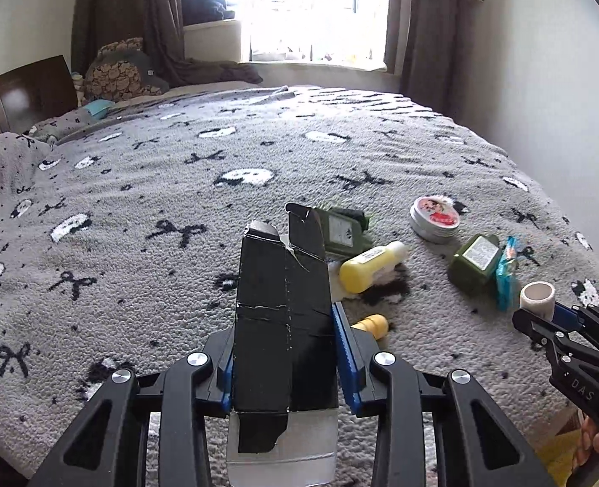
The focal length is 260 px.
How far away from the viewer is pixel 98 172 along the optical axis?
0.433m

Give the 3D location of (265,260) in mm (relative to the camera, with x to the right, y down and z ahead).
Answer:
(-14, 7, 106)

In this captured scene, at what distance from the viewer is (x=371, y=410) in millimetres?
64

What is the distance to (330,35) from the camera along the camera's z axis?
172.6 cm

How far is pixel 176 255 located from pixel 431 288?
10.90 inches

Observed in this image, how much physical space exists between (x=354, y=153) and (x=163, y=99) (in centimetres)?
111.3

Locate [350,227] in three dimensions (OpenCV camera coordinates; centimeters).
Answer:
(5.1, -1.6, 25.7)

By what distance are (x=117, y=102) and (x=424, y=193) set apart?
161.9cm

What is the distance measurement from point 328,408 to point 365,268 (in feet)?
0.500

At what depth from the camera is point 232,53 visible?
49.47 inches

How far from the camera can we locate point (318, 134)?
54.2 centimetres

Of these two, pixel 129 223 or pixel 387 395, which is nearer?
pixel 387 395

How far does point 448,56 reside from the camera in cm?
114.9

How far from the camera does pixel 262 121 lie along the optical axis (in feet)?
2.007

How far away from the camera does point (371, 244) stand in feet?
0.942

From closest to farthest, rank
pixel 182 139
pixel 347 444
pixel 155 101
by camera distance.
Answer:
1. pixel 347 444
2. pixel 182 139
3. pixel 155 101

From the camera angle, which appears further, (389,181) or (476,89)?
(476,89)

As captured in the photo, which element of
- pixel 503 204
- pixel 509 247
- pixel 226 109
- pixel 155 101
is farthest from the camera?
pixel 155 101

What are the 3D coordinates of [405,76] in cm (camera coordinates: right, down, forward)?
(70.2, -109.5, 134.1)

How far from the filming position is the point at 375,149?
504 mm

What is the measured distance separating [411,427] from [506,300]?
248 millimetres

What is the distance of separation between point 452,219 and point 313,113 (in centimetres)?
53.0
